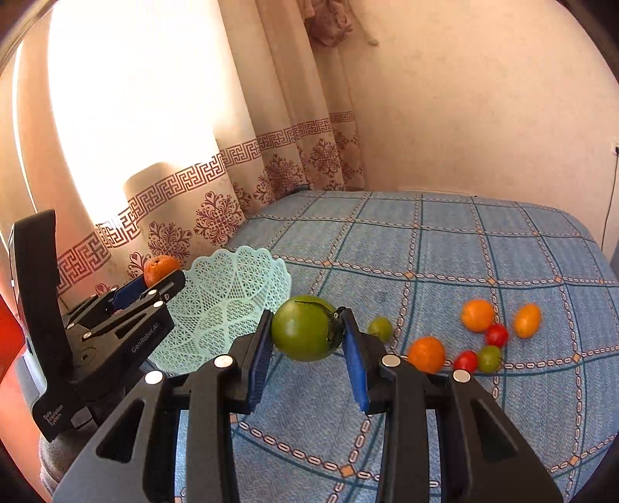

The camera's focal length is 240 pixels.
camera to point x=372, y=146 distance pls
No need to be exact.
1051 mm
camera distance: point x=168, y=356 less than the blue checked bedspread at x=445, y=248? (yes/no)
yes
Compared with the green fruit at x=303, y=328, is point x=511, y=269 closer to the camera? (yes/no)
no
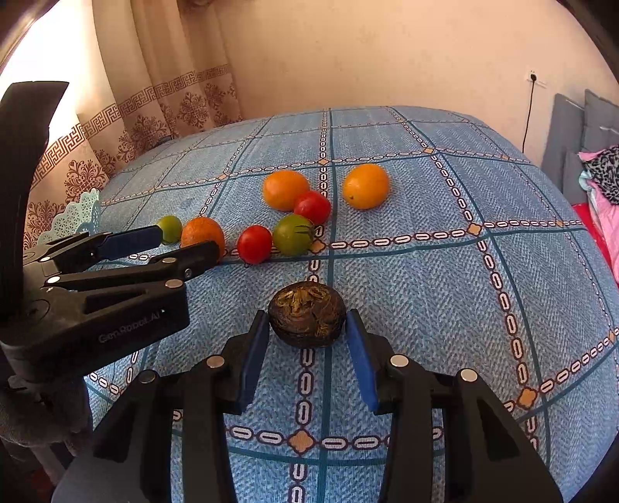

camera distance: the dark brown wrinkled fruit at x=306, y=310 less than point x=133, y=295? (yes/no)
no
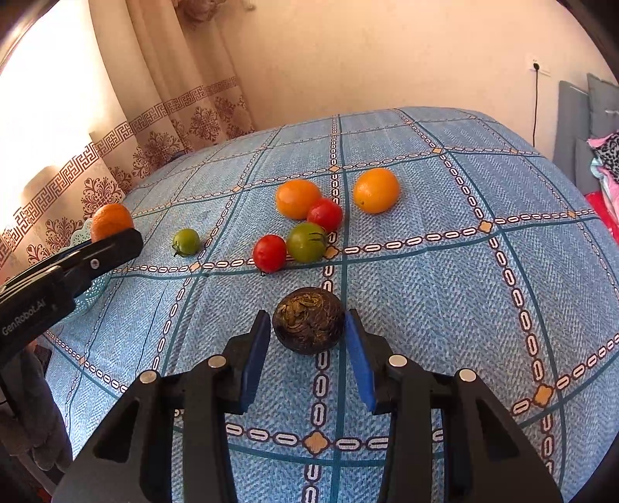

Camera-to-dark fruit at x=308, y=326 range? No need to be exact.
112 mm
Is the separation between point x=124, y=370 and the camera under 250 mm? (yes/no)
yes
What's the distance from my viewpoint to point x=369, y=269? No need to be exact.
159 mm
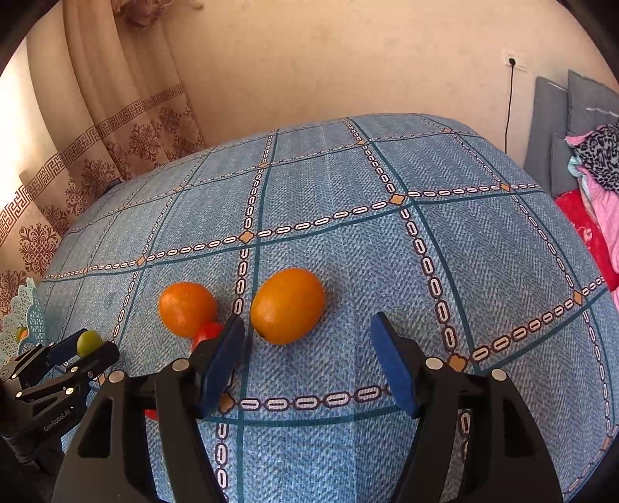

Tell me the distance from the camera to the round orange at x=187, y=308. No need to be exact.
129 mm
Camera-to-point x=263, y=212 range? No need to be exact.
211 mm
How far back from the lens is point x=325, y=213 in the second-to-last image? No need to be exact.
182 mm
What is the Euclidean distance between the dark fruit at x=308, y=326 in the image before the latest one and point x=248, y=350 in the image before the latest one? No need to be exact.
36 mm
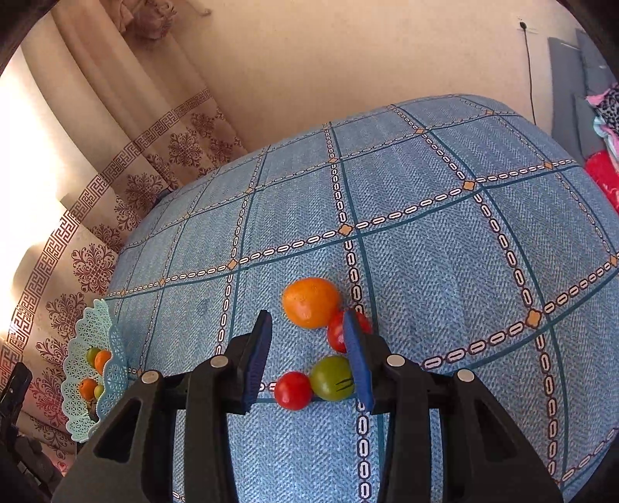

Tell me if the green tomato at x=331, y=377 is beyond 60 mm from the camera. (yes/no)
yes
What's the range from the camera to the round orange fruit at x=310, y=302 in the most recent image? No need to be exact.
158 mm
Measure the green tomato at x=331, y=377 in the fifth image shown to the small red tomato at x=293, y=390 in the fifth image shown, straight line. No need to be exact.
26 mm
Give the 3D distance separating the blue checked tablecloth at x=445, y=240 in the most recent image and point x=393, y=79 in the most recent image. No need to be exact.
936 mm
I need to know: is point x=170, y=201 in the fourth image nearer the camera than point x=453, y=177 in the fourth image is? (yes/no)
no
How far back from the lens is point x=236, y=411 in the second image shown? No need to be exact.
61 mm
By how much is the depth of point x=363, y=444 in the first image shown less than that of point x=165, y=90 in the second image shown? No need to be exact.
376 mm
